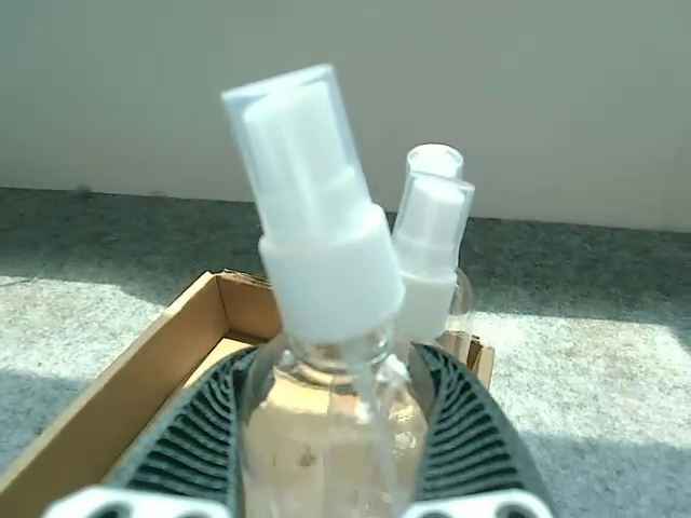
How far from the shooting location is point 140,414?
224 mm

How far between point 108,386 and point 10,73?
0.945ft

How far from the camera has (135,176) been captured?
39.6cm

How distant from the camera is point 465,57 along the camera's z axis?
1.052ft

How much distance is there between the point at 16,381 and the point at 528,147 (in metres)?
0.348

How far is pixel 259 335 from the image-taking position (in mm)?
272

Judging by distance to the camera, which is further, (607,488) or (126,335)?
(126,335)

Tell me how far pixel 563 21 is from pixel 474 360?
0.725 ft

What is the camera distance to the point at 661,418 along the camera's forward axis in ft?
0.796

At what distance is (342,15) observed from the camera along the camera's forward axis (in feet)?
1.023

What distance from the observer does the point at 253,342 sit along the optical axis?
0.887ft

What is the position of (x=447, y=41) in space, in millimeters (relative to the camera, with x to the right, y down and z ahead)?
(58, -141, 315)

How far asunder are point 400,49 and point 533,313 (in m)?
0.191

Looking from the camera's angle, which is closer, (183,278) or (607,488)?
(607,488)

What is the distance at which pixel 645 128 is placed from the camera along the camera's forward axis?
1.107 ft

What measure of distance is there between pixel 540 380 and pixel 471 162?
17.3 cm

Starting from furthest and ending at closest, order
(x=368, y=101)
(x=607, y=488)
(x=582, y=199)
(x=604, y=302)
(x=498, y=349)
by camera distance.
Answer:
1. (x=582, y=199)
2. (x=368, y=101)
3. (x=604, y=302)
4. (x=498, y=349)
5. (x=607, y=488)

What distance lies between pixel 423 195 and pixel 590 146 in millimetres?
259

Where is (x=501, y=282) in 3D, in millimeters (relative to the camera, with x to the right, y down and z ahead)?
(96, 15, 326)

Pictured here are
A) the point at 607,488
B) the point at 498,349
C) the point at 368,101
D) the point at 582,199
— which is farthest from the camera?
the point at 582,199

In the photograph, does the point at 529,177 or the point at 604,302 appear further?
the point at 529,177

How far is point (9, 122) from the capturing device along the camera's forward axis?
0.379 metres

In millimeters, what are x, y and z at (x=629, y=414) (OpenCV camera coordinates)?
(136, 78, 244)
